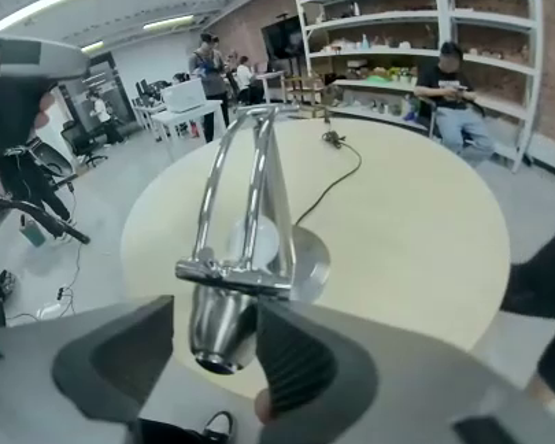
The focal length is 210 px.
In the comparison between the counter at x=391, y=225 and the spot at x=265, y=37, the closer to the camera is the counter at x=391, y=225.
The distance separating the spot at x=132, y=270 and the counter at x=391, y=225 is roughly 49.8 cm.
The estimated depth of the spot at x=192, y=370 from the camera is 22.6 cm.
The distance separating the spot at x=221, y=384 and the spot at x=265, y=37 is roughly 470.8 cm.
